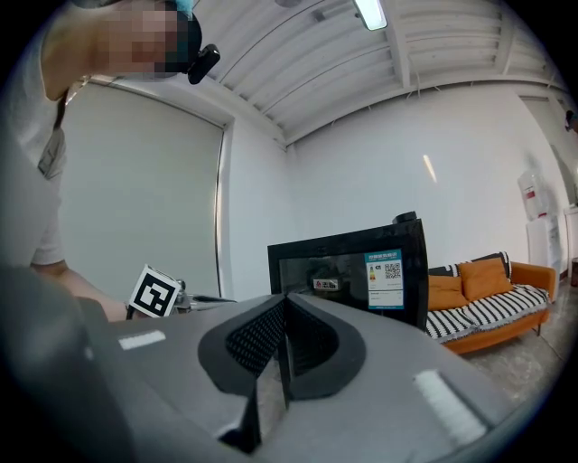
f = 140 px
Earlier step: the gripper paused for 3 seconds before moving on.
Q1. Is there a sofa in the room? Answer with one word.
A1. Yes

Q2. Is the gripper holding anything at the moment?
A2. No, there is nothing visible between the gripper's jaws.

Q3. What's the distance from my viewpoint to the spot located at (x=348, y=262)? (Unit: metres)
A3. About 0.29 meters

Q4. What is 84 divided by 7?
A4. 84 divided by 7 is 12.

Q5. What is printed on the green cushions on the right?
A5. The cushions on the right are orange rather than green, and they look plain.

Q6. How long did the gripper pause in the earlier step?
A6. The gripper paused for 3 seconds.

